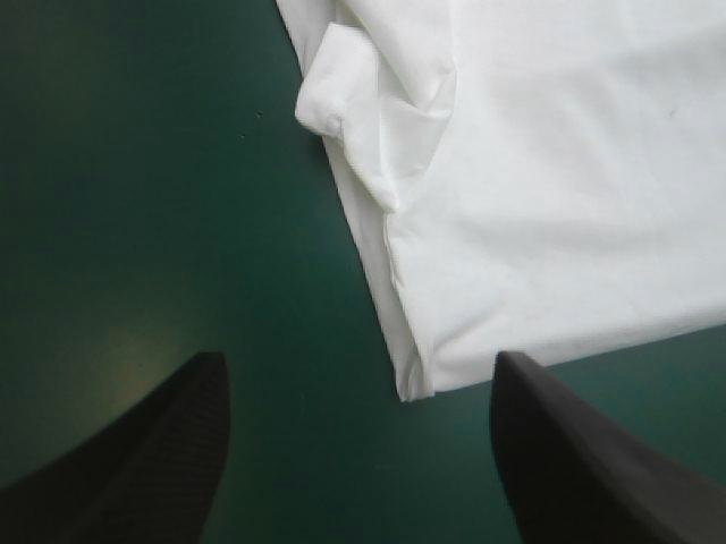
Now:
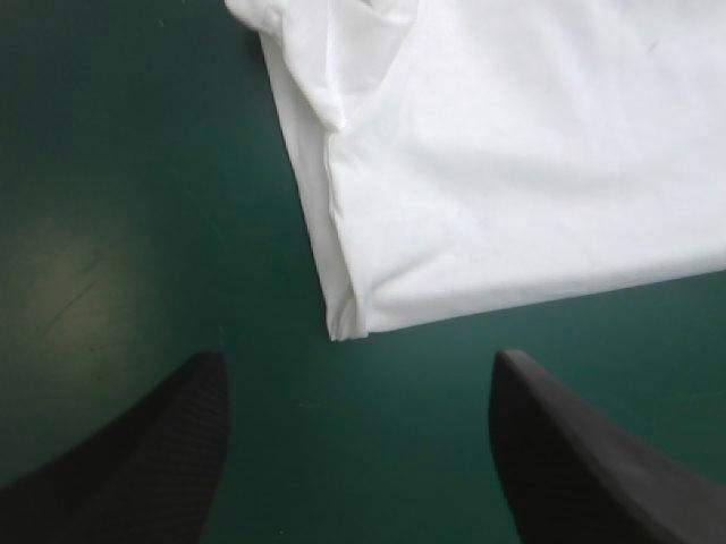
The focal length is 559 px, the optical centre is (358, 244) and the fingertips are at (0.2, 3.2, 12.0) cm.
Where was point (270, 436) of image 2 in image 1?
[351, 499]
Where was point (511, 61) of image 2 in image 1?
[542, 139]
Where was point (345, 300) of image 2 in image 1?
[411, 362]
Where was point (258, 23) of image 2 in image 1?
[322, 129]
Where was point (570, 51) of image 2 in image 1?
[594, 125]
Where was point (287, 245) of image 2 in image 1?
[355, 316]
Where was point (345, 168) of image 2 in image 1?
[402, 242]
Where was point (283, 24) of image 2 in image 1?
[342, 128]
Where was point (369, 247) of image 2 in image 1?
[429, 311]
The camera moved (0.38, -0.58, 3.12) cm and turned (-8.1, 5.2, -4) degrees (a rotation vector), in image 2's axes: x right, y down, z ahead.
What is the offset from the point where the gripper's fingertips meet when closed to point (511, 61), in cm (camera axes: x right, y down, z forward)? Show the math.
Same point in image 1: (542, 139)
Lens distortion: small
Corrected for the turn = (542, 139) rotated by (8.1, -5.2, 4) degrees = (502, 70)
Shift in x = 502 - 511 = -9 px, too small to triangulate
Depth by eye ≈ 25.1 cm
Right of the camera = (x - centre x) × depth / focal length = (511 - 358) × 25.1 / 559 = 6.9 cm
Down from the camera = (y - centre y) × depth / focal length = (61 - 244) × 25.1 / 559 = -8.2 cm
From the fingertips = (right, down, depth) - fingertips = (6.9, -8.2, 25.1) - (0.2, 3.2, 12.0) = (6.7, -11.4, 13.1) cm
Between the fingers? no
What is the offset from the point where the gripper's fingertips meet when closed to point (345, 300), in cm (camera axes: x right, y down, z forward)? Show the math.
Same point in image 1: (411, 362)
Lens distortion: small
Corrected for the turn = (411, 362) rotated by (8.1, -5.2, 4) degrees = (354, 283)
Shift in y = 283 - 300 = -17 px
Pixels from centre = 283 - 244 = 39 px
Depth = (focal length × move down - pixels from centre × move ahead) / shift = (559 × (-0.58) - 39 × 3.12) / (-17) = (-324.22 - 121.68) / (-17) = -445.9 / (-17) = 26.2 cm
Right of the camera = (x - centre x) × depth / focal length = (345 - 358) × 26.2 / 559 = -0.6 cm
Down from the camera = (y - centre y) × depth / focal length = (300 - 244) × 26.2 / 559 = 2.6 cm
From the fingertips = (right, down, depth) - fingertips = (-0.6, 2.6, 26.2) - (0.2, 3.2, 12.0) = (-0.8, -0.6, 14.2) cm
Between the fingers? no
